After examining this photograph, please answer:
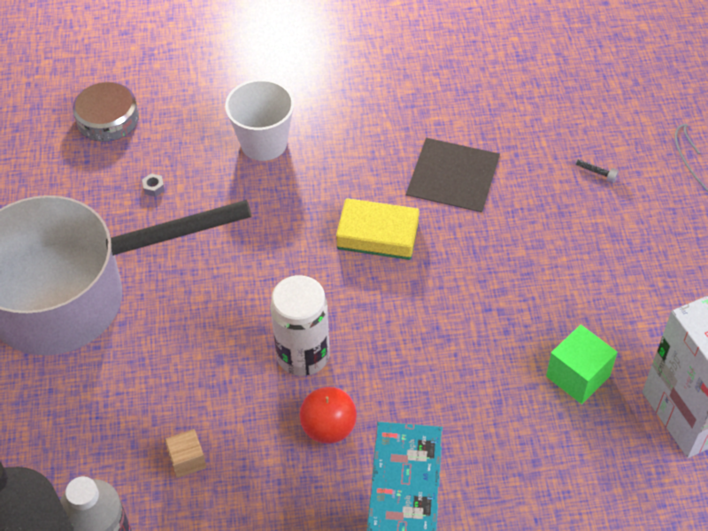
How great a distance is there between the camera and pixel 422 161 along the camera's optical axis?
5.292 feet

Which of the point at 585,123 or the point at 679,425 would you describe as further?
the point at 585,123

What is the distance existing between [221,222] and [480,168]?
0.379 m

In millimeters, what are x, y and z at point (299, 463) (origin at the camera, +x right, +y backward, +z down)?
(-61, -1360, 221)

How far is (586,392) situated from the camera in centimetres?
138.2

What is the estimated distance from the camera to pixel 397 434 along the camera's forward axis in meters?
1.143

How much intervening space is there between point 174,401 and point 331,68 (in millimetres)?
563

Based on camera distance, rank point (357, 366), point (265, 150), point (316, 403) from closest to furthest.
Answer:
point (316, 403) < point (357, 366) < point (265, 150)

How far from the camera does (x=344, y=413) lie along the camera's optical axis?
1337 millimetres

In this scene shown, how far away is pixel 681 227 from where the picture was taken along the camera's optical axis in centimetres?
154.6

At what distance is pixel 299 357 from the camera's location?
1385 millimetres

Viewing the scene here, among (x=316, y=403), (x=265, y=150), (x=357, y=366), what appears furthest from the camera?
(x=265, y=150)

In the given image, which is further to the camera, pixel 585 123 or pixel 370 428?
pixel 585 123

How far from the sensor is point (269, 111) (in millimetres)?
1634

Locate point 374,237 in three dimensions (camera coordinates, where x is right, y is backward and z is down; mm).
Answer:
(26, -1505, -34)

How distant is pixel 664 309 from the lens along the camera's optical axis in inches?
58.04

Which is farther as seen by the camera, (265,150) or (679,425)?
(265,150)

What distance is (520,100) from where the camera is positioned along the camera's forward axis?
5.506 feet

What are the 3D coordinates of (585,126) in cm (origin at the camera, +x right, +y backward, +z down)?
(31.3, -164.8, -18.8)

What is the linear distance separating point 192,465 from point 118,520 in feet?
0.418

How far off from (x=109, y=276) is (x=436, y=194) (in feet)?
1.432

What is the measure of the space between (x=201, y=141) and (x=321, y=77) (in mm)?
199

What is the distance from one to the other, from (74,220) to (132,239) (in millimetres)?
113
